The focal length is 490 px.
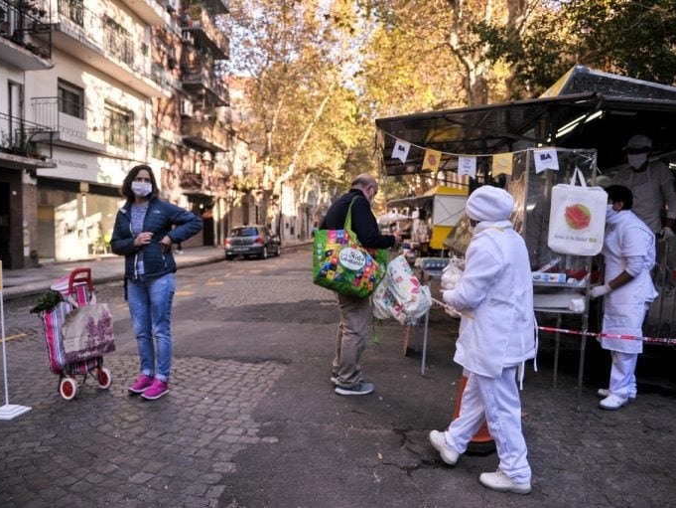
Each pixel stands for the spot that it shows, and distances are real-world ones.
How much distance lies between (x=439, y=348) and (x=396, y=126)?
115 inches

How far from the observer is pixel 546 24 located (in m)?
10.7

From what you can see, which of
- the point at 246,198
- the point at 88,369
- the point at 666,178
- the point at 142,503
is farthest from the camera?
the point at 246,198

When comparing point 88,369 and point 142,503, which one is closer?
point 142,503

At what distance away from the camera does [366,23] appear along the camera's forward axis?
15668 millimetres

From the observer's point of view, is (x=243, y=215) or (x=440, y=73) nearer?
(x=440, y=73)

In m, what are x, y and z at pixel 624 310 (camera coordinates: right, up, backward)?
(2.56, -0.51, -4.26)

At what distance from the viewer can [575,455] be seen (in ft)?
11.0

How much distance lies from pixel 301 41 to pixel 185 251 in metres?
13.4

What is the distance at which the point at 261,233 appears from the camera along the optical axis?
76.8 ft

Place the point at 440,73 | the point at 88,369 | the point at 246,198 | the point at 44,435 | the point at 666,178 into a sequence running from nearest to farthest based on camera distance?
the point at 44,435 < the point at 88,369 < the point at 666,178 < the point at 440,73 < the point at 246,198

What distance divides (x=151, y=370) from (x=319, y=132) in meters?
28.9

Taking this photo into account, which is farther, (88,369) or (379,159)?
(379,159)

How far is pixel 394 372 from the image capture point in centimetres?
513

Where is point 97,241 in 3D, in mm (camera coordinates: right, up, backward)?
(-10562, 567, -21664)

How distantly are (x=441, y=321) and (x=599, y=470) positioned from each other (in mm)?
4848

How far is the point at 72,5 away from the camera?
18315 mm

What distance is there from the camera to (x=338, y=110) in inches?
1142

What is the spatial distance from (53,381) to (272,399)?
88.4 inches

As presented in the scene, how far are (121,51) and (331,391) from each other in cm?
2222

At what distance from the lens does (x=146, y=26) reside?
2475 cm

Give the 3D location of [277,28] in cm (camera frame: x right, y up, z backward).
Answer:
(-328, 1225, -2649)

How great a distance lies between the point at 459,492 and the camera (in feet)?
9.44
